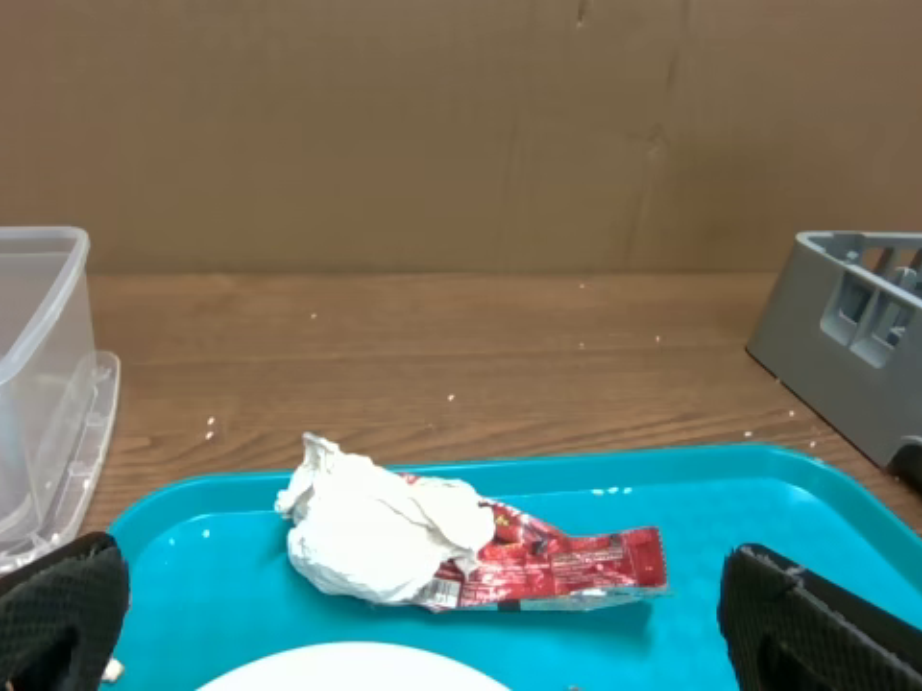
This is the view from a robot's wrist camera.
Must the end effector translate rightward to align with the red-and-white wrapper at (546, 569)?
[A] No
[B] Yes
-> B
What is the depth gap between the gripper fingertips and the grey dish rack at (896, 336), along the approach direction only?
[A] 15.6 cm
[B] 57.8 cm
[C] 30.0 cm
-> C
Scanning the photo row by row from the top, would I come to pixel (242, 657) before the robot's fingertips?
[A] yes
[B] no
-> B
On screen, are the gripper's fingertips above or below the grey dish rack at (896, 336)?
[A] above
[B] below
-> B
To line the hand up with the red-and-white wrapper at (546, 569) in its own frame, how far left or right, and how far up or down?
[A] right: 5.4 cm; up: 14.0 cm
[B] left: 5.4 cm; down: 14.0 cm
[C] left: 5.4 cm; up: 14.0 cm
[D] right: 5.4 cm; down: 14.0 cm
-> D
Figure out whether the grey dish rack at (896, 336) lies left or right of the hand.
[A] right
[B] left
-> A
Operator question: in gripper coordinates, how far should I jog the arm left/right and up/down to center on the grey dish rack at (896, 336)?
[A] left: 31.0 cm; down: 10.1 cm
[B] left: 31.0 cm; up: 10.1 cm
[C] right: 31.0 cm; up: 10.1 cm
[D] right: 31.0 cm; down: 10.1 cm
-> D
